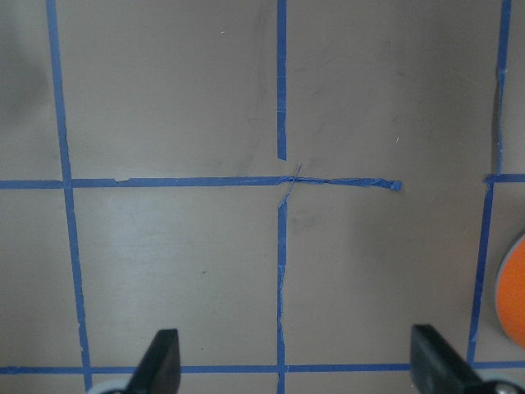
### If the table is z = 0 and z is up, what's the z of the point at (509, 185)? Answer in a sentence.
Its height is 0 millimeters.

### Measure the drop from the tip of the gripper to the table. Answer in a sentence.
The tips are 279 millimeters up.

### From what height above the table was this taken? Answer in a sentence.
The camera is at 426 millimeters.

